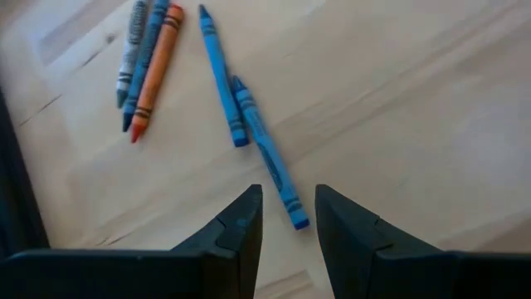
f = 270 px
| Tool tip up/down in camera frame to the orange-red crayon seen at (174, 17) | up |
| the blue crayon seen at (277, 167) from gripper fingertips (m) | 0.04 |
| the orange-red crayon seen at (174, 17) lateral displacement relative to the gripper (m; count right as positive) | -0.07 |
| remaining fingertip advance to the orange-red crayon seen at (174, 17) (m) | 0.09 |
